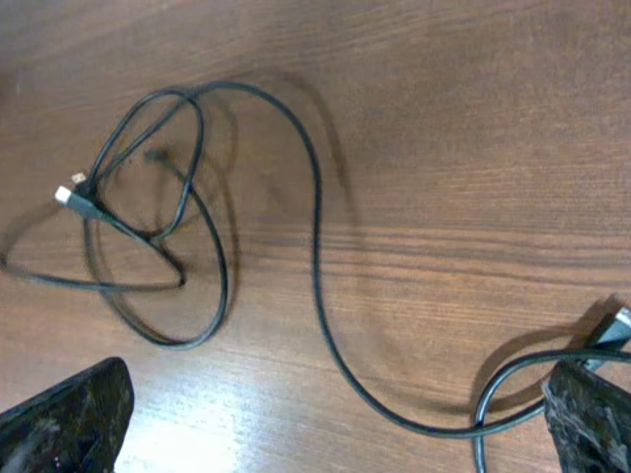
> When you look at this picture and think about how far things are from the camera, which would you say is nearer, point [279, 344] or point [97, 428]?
point [97, 428]
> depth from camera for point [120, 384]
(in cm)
9.4 centimetres
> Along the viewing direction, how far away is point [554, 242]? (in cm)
24.0 centimetres
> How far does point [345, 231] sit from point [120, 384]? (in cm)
23.1 centimetres
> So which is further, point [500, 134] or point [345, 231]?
point [345, 231]
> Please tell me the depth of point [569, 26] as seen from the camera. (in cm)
24.8 centimetres
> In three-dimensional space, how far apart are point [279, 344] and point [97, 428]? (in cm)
25.2 centimetres
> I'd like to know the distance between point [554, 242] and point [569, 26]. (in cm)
13.2 centimetres
